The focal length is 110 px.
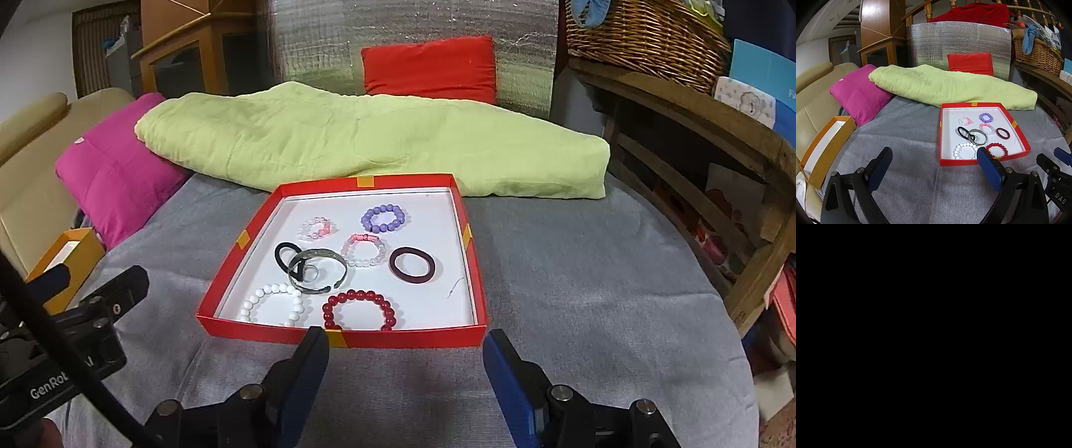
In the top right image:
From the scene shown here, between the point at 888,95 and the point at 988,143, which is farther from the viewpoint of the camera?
the point at 888,95

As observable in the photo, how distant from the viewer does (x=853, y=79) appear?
17.32 inches

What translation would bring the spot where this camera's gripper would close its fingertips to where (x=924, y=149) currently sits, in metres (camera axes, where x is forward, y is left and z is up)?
(0.157, 0.026, -0.052)

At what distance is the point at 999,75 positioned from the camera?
0.829m

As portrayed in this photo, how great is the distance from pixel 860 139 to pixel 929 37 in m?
0.982

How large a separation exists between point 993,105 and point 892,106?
18.49 inches

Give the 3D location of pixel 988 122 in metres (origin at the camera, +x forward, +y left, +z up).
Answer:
(0.345, -0.197, -0.015)

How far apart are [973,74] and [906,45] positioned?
739 millimetres

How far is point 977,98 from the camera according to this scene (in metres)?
0.436

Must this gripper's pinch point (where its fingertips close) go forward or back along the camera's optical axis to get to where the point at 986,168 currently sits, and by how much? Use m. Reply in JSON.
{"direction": "back", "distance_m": 0.049}

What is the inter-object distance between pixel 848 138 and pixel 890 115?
0.226 m

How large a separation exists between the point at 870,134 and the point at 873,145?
6.3 centimetres

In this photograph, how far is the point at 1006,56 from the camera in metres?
0.691

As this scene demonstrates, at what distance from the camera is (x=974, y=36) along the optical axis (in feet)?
2.281

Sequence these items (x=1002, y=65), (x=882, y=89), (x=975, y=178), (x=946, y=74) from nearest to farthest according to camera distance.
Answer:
(x=975, y=178), (x=882, y=89), (x=946, y=74), (x=1002, y=65)

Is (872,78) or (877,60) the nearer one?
(872,78)

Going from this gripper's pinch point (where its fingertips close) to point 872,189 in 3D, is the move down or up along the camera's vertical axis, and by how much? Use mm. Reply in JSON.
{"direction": "down", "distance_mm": 20}

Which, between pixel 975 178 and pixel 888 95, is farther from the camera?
pixel 888 95

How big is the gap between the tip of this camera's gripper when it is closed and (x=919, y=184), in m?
0.135

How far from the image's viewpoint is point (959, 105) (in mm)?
431

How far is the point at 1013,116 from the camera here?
0.371m

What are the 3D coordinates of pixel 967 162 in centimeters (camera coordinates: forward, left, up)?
(22.2, -7.9, -10.3)

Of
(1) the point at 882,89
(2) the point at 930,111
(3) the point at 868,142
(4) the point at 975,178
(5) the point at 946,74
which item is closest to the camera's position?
(4) the point at 975,178

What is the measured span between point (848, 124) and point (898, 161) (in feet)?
0.979

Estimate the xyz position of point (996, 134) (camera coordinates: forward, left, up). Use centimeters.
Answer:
(29.5, -20.2, -5.2)

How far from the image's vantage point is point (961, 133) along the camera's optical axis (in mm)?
318

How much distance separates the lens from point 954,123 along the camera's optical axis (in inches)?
14.25
